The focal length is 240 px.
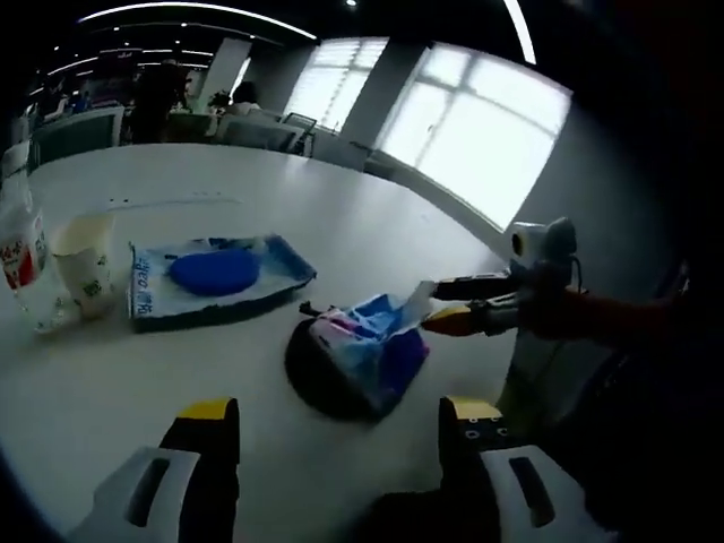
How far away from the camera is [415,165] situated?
239.4 cm

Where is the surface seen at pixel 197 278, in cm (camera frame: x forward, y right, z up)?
(21.7, -15.9, 0.9)

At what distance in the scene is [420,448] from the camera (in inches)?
7.38

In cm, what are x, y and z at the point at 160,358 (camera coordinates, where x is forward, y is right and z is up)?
(15.3, -16.3, -6.0)

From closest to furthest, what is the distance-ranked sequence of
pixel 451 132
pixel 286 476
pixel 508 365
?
1. pixel 286 476
2. pixel 508 365
3. pixel 451 132

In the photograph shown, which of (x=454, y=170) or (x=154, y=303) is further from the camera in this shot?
(x=454, y=170)

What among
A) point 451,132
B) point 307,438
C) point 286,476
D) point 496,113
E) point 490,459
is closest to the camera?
point 490,459

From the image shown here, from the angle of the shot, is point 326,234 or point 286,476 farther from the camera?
point 326,234

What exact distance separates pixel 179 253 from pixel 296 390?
208mm

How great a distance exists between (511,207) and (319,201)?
2000 millimetres

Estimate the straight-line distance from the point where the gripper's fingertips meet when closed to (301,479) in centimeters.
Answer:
9.8

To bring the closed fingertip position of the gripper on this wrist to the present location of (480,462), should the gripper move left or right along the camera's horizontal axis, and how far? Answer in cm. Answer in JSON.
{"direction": "right", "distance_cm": 4.5}

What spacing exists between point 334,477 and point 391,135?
10.503 ft

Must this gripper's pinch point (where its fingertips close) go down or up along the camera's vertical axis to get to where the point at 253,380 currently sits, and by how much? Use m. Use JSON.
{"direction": "down", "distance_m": 0.029}

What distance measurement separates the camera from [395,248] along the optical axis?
0.525 meters

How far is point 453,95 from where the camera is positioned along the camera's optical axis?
1.839 metres

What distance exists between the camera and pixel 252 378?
0.606 ft

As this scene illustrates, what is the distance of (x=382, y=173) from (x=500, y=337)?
254.8 cm

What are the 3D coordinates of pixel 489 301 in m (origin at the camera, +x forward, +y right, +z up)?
(0.228, 0.151, -0.015)

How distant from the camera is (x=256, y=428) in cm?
15.3

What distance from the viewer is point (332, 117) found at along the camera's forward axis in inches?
120.98

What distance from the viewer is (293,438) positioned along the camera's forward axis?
0.522ft

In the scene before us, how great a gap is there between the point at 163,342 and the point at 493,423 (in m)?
0.244

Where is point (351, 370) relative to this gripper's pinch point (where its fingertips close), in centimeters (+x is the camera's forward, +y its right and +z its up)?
(7.1, 0.4, -1.9)

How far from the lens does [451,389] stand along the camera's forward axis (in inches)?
10.41

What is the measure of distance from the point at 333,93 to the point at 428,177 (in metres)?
2.343

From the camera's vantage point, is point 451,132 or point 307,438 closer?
point 307,438
